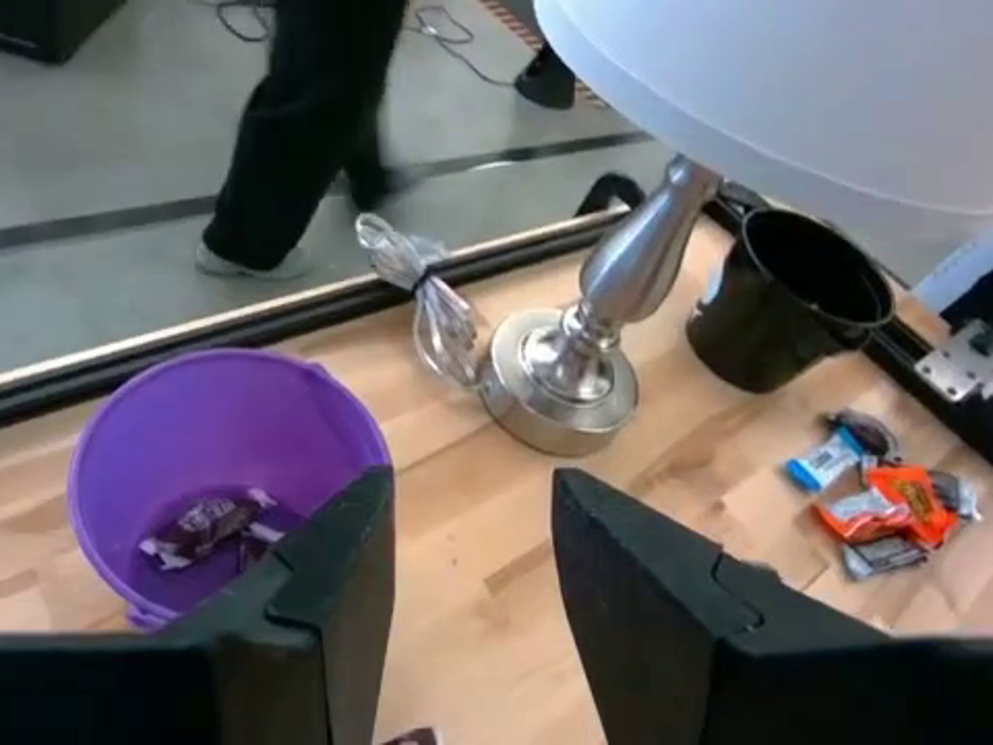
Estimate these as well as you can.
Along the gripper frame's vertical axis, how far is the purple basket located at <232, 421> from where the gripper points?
Down 9.9 cm
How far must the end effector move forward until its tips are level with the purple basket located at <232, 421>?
25.8 cm
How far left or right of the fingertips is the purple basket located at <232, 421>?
Left 11.6 cm
